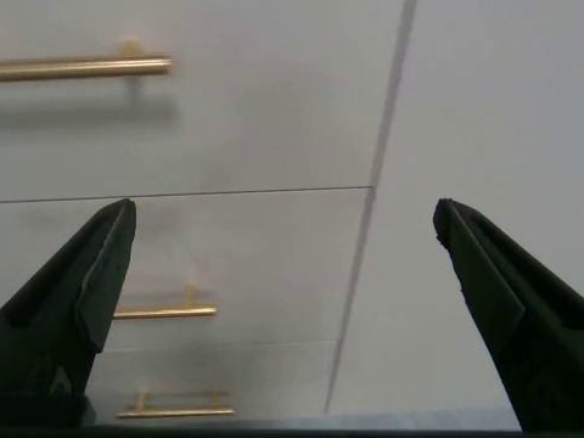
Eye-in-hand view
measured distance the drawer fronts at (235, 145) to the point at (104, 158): 100 mm
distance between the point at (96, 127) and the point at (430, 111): 243 mm
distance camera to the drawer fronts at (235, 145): 301 mm
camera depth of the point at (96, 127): 272 mm
